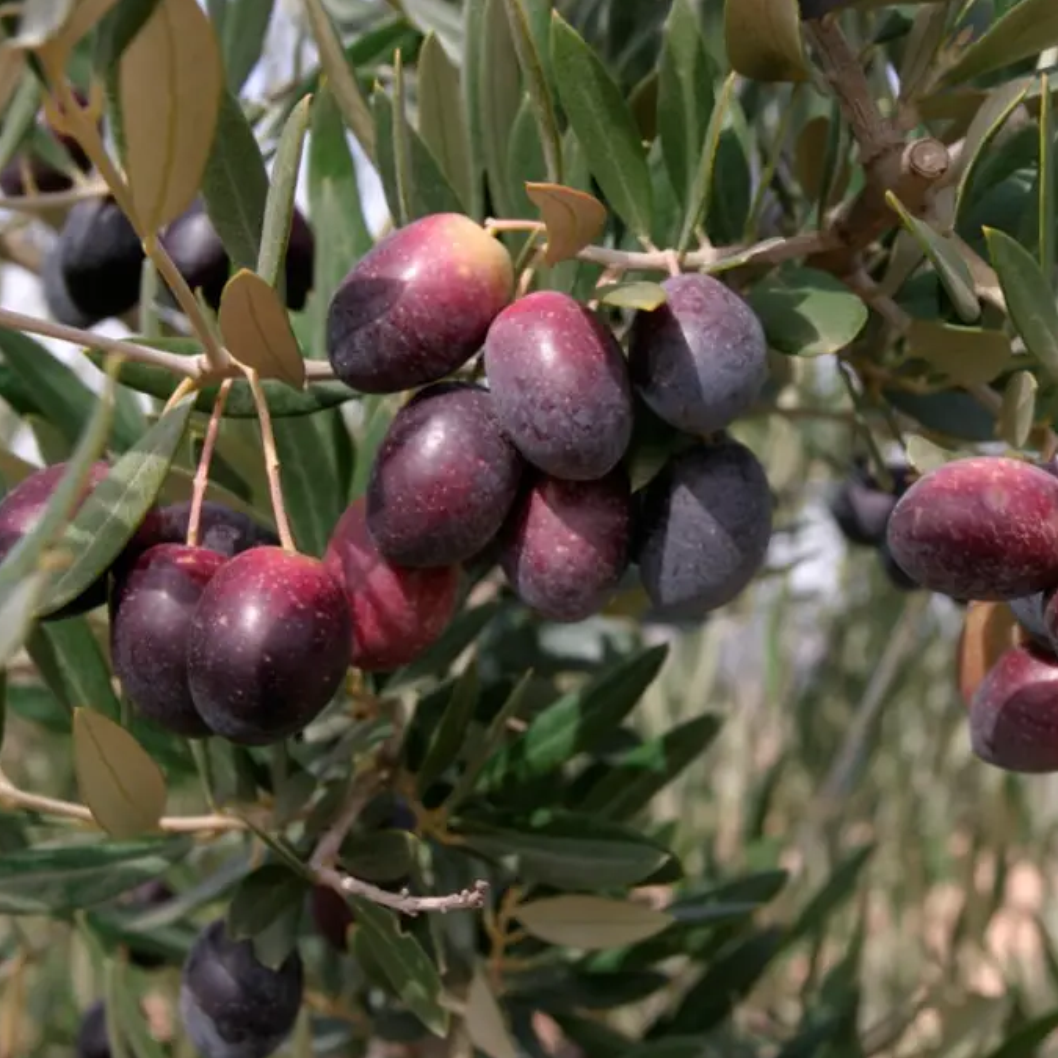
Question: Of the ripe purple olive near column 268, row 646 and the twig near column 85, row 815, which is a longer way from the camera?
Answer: The twig

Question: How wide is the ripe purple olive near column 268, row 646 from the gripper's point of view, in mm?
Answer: 20 millimetres

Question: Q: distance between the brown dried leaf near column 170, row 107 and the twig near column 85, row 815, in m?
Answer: 0.137 metres

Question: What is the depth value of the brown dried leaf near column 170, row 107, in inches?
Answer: 9.9 inches

